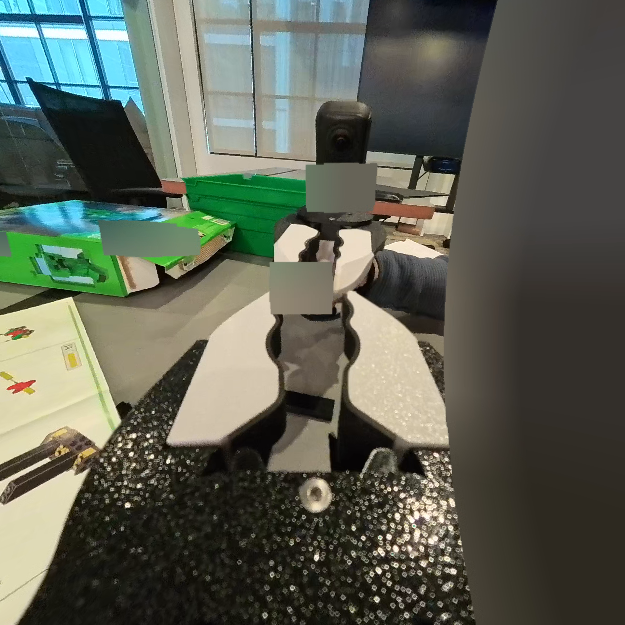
Q: Guess how far the surface at <415, 45> is from the lens. I need it in meters.
A: 2.0 metres
Q: Depth of the surface at <348, 127> from the viewer, in meters?
A: 0.2 metres
Q: farther from camera: the surface at <12, 123> than the surface at <55, 491>?
A: Yes
Q: Tell me if the surface at <312, 127> is farther away than the surface at <131, 183>.
A: Yes
Q: What distance is there between the surface at <180, 13> and the surface at <131, 183>, in meters?
A: 3.6 metres
Q: At what distance from the camera does the surface at <180, 13> appear, in meters?
A: 3.1 metres
Q: Roughly how far is the surface at <12, 123> from the surface at <312, 127> in the actual scene, in meters?
A: 3.2 metres
